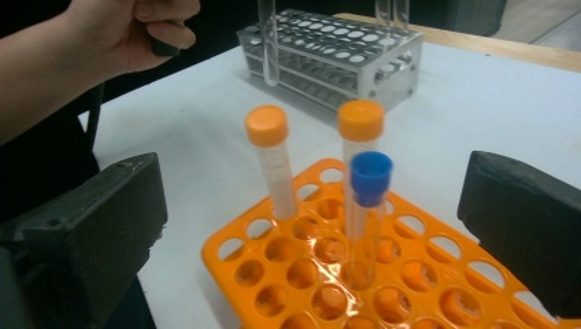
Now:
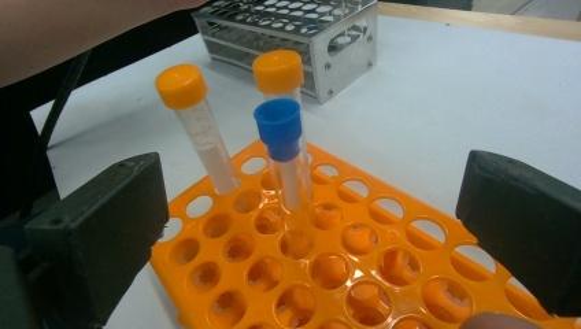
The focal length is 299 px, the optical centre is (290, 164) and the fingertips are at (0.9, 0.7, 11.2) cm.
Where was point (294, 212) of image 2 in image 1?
[355, 245]
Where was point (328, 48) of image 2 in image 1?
[374, 77]
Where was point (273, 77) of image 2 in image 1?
[358, 128]
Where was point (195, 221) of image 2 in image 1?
[256, 243]
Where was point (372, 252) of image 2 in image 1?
[432, 291]
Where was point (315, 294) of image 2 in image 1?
[379, 326]
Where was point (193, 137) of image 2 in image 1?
[268, 170]
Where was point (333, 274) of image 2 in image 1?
[386, 304]
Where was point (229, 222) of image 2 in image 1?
[288, 247]
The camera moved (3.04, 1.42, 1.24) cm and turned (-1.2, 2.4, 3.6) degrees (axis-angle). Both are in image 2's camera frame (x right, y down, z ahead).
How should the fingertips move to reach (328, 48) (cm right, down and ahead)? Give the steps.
Same point in image 1: (374, 77)
Lens distortion: small
Without the rotation = (374, 77) rotated by (1.2, -2.4, -3.6) degrees = (355, 66)
Disparity in x = 355 - 328 = 27 px
Pixels from centre = 355 - 290 = 65 px
Depth = (focal length · move right - pixels from centre · move ahead) / disparity = (299 · 3.04 - 65 · 1.24) / 27 = (908.96 - 80.6) / 27 = 828.36 / 27 = 30.7 cm
Right of the camera = (x - centre x) · depth / focal length = (328 - 290) · 30.7 / 299 = 3.9 cm
Down from the camera = (y - centre y) · depth / focal length = (48 - 164) · 30.7 / 299 = -11.9 cm
From the fingertips = (right, down, depth) - fingertips = (3.9, -11.9, 30.7) - (0.9, 0.7, 11.2) = (3.0, -12.6, 19.5) cm
Is that point where the fingertips would close? no
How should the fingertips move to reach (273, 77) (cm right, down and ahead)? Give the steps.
Same point in image 1: (358, 128)
Lens distortion: small
Without the rotation = (358, 128) rotated by (1.2, -2.4, -3.6) degrees = (343, 118)
Disparity in x = 343 - 273 = 70 px
Pixels from centre = 343 - 290 = 53 px
Depth = (focal length · move right - pixels from centre · move ahead) / disparity = (299 · 3.04 - 53 · 1.24) / 70 = (908.96 - 65.72) / 70 = 843.24 / 70 = 12.0 cm
Right of the camera = (x - centre x) · depth / focal length = (273 - 290) · 12.0 / 299 = -0.7 cm
Down from the camera = (y - centre y) · depth / focal length = (77 - 164) · 12.0 / 299 = -3.5 cm
From the fingertips = (right, down, depth) - fingertips = (-0.7, -3.5, 12.0) - (0.9, 0.7, 11.2) = (-1.6, -4.2, 0.8) cm
Is that point where the fingertips would close? no
